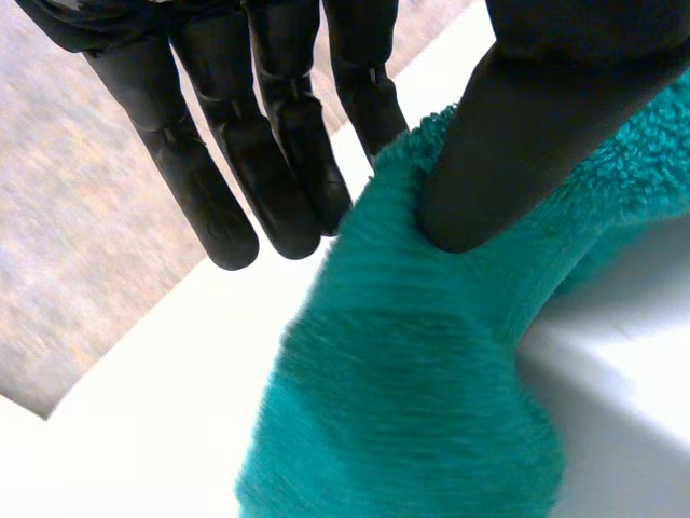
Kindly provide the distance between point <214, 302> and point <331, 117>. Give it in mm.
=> 339
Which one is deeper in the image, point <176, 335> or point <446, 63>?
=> point <446, 63>
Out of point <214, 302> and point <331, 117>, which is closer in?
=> point <214, 302>
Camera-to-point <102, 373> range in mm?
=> 503
